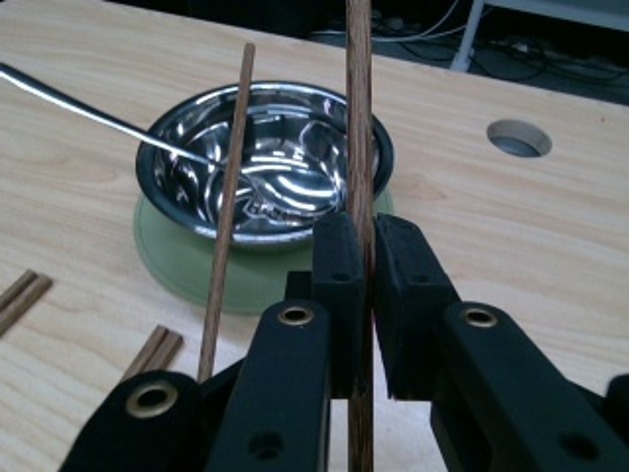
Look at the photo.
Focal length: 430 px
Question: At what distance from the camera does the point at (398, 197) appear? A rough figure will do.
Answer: 28 centimeters.

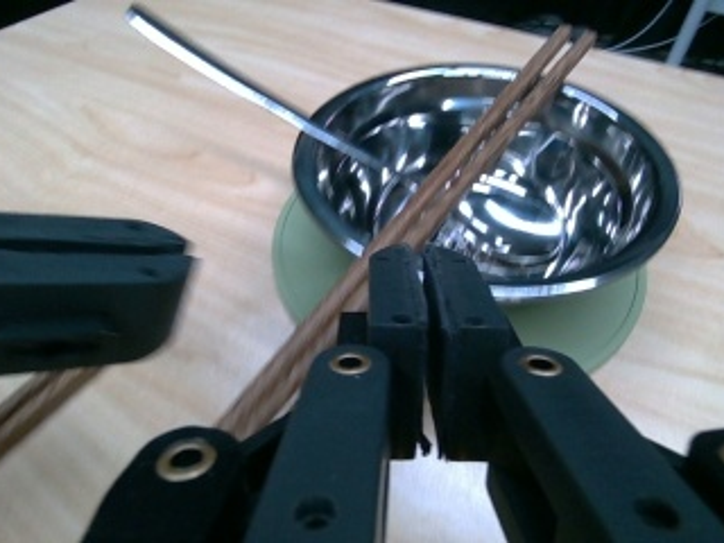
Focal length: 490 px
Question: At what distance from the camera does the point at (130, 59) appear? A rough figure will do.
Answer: 35 centimeters.

